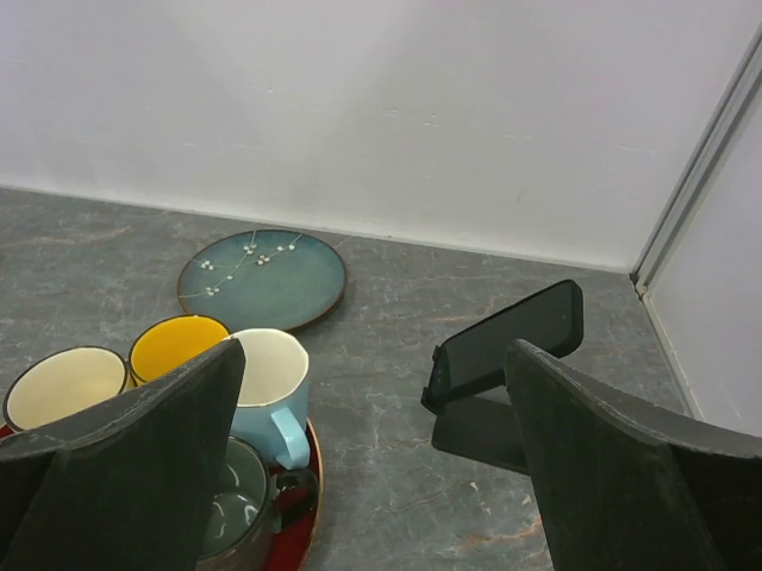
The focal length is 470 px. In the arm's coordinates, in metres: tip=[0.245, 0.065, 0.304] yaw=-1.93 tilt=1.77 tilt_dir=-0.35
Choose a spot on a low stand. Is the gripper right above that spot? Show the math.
Low stand: pixel (482, 432)
Spot straight below the gripper: below the picture
Gap right in the picture ≈ 0.122 m
Gap up in the picture ≈ 0.168 m
Picture right, in the arm's axes = (cos(yaw), sin(yaw)) = (cos(-1.93), sin(-1.93)) = (-0.352, -0.936)
Picture up, in the arm's axes = (-sin(yaw), cos(yaw)) = (0.936, -0.352)
Move = gap right * picture right + gap up * picture up = 0.122 * (-0.352, -0.936) + 0.168 * (0.936, -0.352) = (0.114, -0.173) m
New position = tip + move = (0.245, 0.065) + (0.114, -0.173) = (0.359, -0.108) m
Length of the move = sqrt(0.114^2 + (-0.173)^2) = 0.207 m
Lined up (within 0.02 m)? 0.207 >= 0.02, so no
